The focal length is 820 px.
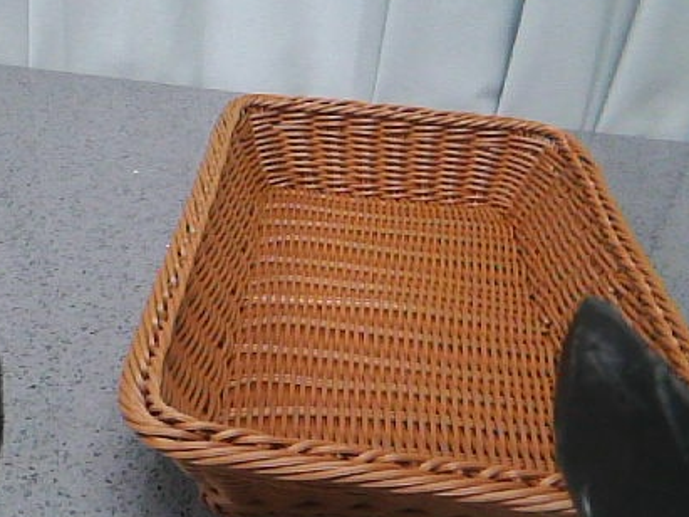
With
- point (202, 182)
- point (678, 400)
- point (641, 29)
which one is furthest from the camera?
point (641, 29)

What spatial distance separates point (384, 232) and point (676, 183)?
288 mm

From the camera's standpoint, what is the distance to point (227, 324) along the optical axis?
41.2cm

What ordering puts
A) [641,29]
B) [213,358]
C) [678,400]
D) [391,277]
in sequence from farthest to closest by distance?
[641,29] > [391,277] > [213,358] > [678,400]

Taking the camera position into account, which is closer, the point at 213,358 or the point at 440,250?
the point at 213,358

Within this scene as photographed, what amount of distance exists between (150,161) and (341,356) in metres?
0.26

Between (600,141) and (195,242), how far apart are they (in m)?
0.47

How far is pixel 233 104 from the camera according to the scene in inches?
21.40

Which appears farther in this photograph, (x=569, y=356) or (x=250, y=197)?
(x=250, y=197)

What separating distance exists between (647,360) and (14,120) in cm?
62.6

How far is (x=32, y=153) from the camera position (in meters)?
0.59

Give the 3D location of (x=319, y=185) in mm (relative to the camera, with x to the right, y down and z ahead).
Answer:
(-18, -51, 573)

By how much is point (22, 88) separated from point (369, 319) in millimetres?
411

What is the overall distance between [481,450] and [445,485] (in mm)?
99

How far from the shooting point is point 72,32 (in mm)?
705

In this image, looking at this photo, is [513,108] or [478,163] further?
[513,108]

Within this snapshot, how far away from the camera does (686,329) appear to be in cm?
38.7

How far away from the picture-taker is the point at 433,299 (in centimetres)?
47.8

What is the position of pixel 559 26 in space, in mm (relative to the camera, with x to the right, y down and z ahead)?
(183, -199, 704)

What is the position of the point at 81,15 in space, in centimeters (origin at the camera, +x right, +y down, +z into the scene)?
(-22.9, -21.1, 69.7)

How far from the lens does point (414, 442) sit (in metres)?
0.38

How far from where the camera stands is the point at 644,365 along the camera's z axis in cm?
9.0

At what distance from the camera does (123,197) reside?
0.55 m
